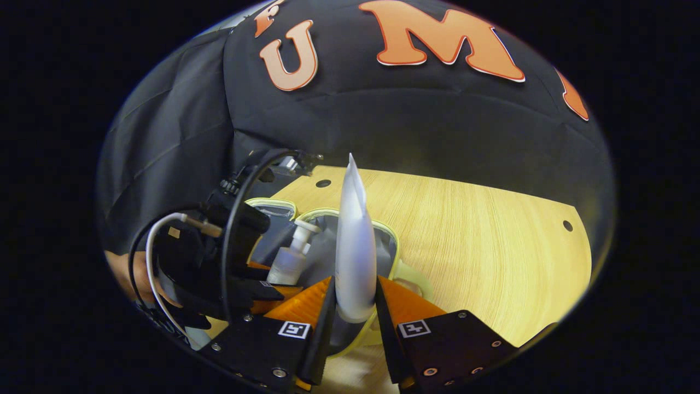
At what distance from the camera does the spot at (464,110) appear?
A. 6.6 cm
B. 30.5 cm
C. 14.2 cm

B

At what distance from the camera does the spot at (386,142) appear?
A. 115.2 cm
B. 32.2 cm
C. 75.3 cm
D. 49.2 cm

D

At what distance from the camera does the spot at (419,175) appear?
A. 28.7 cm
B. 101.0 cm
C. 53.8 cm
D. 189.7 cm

C

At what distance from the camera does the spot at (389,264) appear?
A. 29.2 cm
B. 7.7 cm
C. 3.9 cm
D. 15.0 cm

A

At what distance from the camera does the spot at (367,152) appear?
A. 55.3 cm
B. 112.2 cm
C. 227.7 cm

A

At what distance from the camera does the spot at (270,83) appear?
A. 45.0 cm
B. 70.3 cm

A

